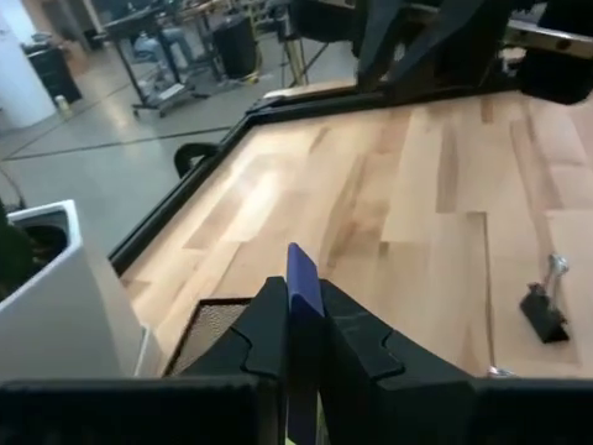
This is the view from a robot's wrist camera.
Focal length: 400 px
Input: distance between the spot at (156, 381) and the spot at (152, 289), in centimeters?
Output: Around 39.4 cm.
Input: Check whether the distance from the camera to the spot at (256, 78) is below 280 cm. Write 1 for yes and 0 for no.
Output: 0
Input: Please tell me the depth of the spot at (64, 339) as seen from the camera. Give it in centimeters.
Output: Around 22.4 cm.
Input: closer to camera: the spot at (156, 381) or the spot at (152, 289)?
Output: The spot at (156, 381).
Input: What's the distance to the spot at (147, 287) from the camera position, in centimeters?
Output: Around 40.7 cm.
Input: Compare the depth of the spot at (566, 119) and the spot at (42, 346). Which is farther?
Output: The spot at (566, 119).
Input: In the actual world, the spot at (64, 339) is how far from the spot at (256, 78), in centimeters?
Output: Around 387.2 cm.
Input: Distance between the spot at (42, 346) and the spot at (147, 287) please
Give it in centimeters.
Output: Around 19.4 cm.
